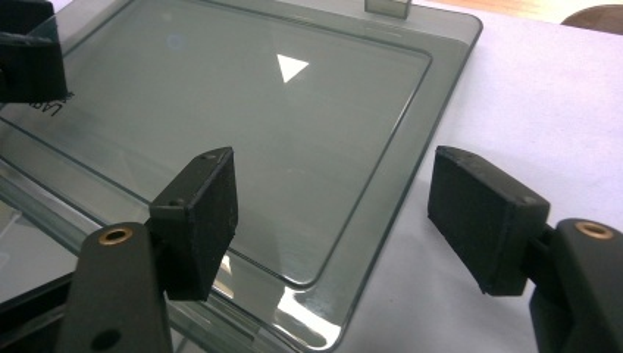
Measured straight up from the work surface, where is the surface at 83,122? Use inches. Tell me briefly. It's 0.0 in up.
